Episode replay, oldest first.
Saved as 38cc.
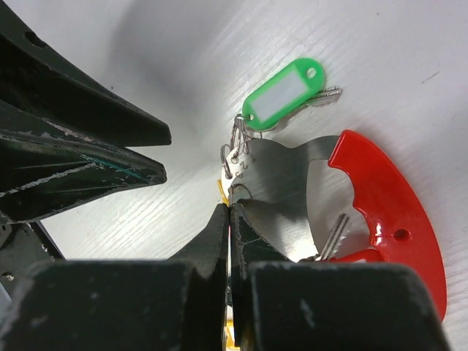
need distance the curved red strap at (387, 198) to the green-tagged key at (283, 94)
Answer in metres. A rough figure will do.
Estimated: 0.08 m.
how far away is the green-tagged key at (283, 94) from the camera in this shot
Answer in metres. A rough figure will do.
Around 0.15 m.
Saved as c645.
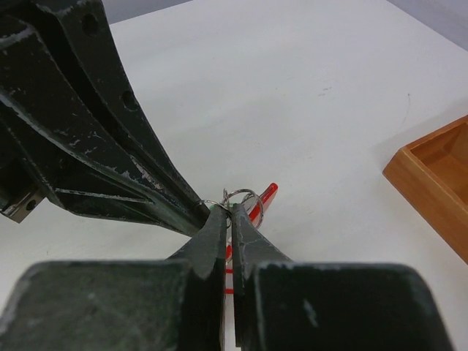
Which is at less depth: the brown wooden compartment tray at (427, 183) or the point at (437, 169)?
The brown wooden compartment tray at (427, 183), I think.
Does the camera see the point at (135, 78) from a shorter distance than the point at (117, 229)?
No.
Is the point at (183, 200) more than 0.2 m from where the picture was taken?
No.
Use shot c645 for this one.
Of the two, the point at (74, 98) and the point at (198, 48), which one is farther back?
The point at (198, 48).
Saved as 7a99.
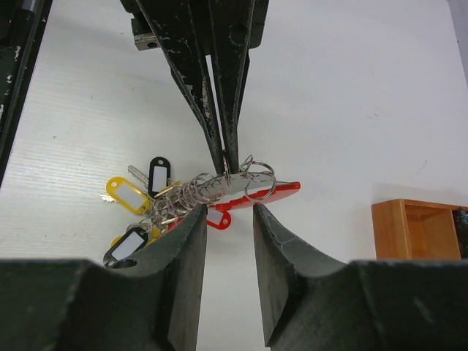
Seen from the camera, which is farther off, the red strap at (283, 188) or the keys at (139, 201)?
The keys is further away.
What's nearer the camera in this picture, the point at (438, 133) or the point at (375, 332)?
The point at (375, 332) is nearer the lens.
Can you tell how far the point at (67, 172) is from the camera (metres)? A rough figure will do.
0.28 m from the camera.
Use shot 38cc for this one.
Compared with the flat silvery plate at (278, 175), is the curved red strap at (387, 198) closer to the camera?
Yes.
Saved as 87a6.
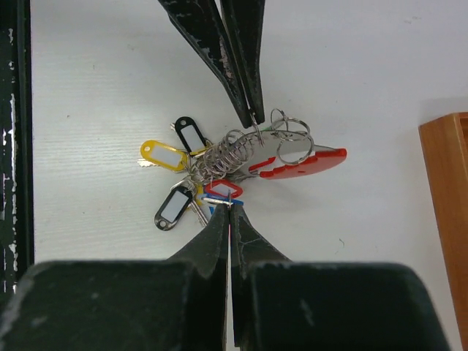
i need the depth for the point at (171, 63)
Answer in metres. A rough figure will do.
0.31 m, roughly.
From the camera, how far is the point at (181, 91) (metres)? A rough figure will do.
Maybe 0.30 m.
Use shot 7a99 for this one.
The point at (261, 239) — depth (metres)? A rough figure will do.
Somewhere near 0.11 m.
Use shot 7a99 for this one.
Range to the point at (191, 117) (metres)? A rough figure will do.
Roughly 0.34 m.
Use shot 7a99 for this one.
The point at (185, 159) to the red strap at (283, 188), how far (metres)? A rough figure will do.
About 0.15 m.
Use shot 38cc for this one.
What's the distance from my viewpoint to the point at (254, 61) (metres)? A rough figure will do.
Maybe 0.16 m.
